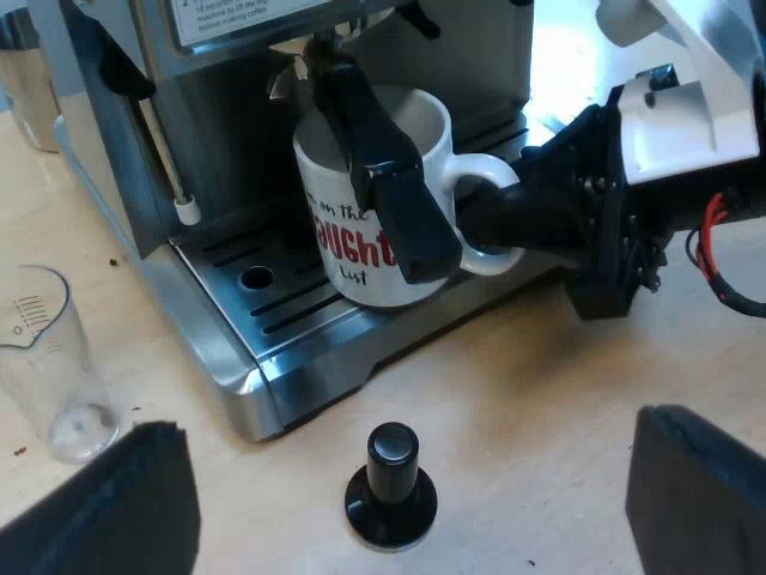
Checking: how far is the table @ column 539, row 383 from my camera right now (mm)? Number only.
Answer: 452
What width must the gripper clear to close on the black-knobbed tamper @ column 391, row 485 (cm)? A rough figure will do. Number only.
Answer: 5
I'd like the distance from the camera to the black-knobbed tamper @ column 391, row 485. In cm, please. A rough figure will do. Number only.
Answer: 35
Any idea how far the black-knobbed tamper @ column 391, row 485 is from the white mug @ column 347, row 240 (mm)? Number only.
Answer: 125
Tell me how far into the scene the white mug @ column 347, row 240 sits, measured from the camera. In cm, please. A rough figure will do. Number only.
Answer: 37
